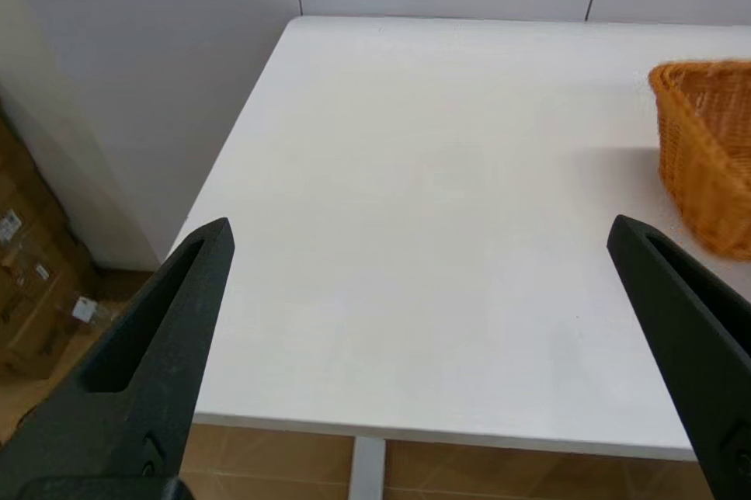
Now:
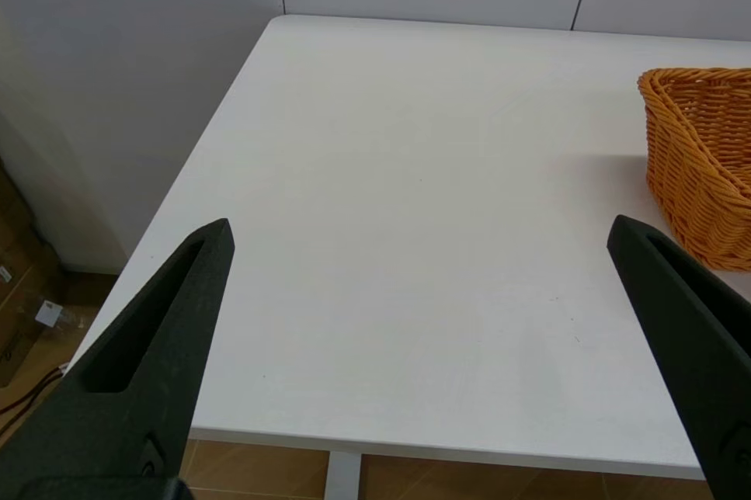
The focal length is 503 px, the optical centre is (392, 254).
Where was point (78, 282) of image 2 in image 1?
[110, 279]
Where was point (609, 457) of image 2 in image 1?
[618, 441]
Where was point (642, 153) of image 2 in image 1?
[654, 146]
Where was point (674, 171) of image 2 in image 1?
[684, 165]
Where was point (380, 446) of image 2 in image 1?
[398, 431]
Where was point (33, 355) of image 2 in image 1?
[71, 349]
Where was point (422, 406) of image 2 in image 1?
[442, 394]
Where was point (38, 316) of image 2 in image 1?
[74, 312]
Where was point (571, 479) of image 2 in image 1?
[592, 464]
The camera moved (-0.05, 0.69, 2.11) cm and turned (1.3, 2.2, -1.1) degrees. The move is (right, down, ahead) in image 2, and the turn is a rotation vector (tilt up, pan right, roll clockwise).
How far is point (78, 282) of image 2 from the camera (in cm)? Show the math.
Match in image 1: (110, 279)
Lens distortion: small
Corrected for the turn = (110, 279) rotated by (-1.3, -2.2, 1.1) degrees = (83, 285)
Parallax in x = 83 - 78 = 5 px, too small to triangulate
Depth by eye ~ 129.6 cm
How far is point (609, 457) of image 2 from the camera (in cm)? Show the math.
Match in image 1: (618, 441)
Lens distortion: small
Corrected for the turn = (618, 441) rotated by (-1.3, -2.2, 1.1) degrees = (593, 455)
Parallax in x = 593 - 609 = -16 px
Pixels from centre = 593 - 392 = 201 px
Depth = (focal length * move right - pixels from centre * move ahead) / parallax = (503 * (-0.05) - 201 * 2.11) / (-16) = (-25.15 - 424.11) / (-16) = -449.26 / (-16) = 28.1 cm
